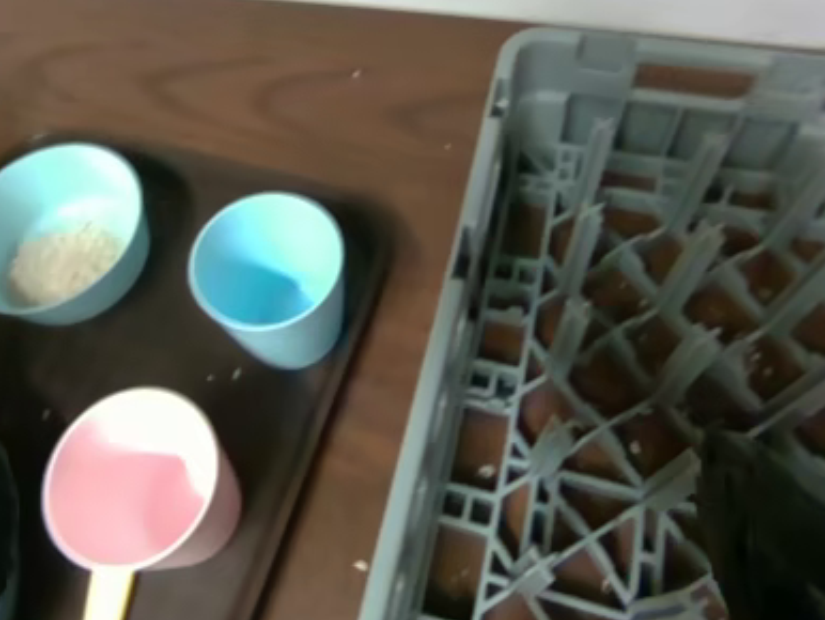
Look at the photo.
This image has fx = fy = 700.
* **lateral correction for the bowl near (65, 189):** left
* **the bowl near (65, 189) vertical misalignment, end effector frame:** 8.9 cm down
